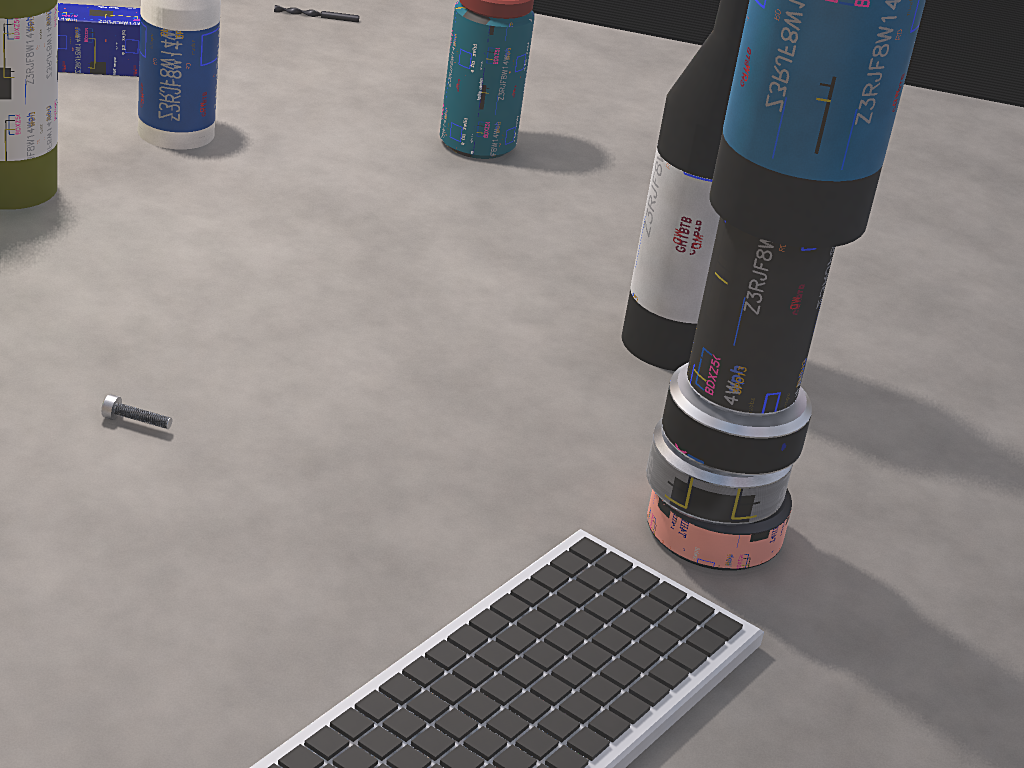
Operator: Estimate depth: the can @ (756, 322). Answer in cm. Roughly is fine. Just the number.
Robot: 104
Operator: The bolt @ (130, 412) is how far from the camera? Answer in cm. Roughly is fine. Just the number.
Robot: 117
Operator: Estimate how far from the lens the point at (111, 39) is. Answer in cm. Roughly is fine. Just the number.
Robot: 159
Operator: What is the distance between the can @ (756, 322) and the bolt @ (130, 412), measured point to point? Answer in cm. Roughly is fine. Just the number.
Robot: 40
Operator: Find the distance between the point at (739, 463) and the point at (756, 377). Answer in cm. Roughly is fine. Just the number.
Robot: 5
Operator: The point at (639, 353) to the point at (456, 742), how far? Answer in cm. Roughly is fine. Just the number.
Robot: 44
